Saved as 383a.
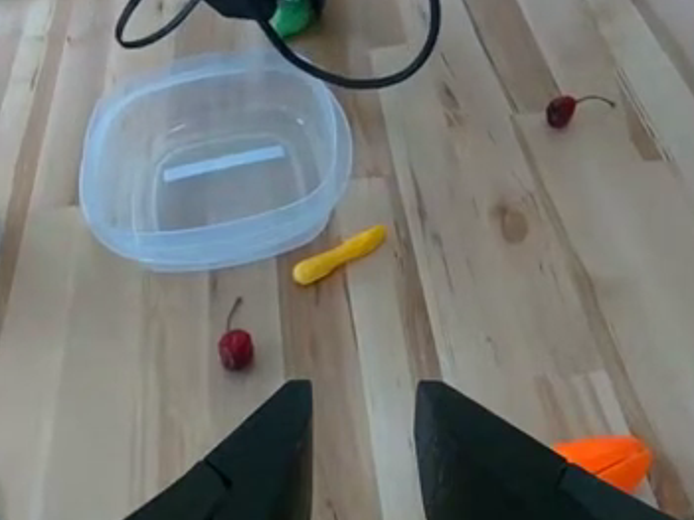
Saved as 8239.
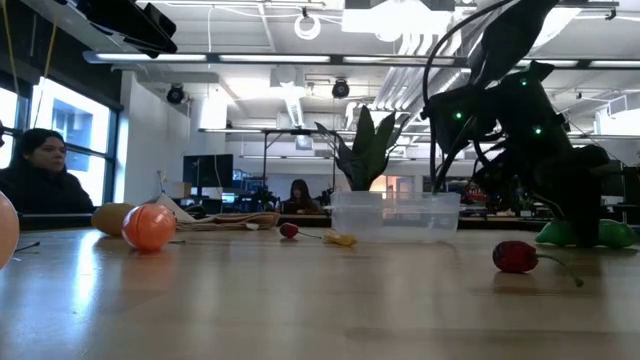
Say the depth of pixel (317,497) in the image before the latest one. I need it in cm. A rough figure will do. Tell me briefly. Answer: Estimated at 32cm.
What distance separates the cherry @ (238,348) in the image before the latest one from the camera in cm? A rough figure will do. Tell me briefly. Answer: 36cm.
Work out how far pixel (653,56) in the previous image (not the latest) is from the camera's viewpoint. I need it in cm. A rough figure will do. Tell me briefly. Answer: Roughly 51cm from the viewpoint.
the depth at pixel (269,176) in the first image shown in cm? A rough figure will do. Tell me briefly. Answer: Depth: 46cm.
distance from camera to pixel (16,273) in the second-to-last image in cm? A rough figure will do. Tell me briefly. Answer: 42cm from the camera.
